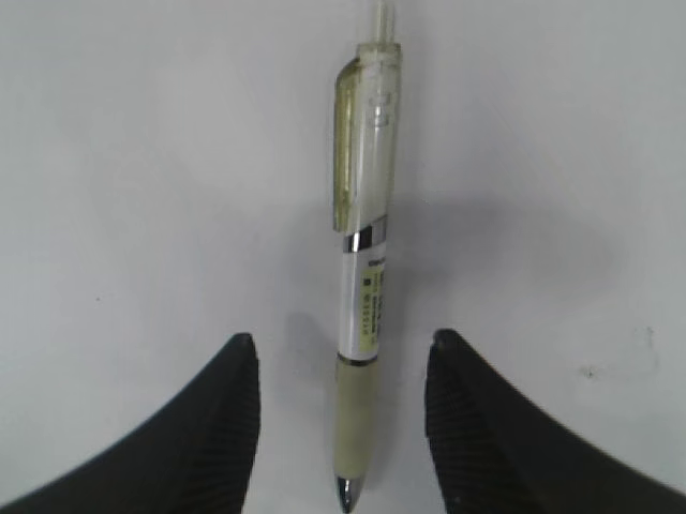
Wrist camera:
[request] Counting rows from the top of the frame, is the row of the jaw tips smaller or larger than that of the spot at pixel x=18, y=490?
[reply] The row number is smaller for the jaw tips.
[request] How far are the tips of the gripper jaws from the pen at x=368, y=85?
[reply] My estimate: 6.4 cm.
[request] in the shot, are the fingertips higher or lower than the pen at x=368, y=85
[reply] The fingertips are lower in the shot.
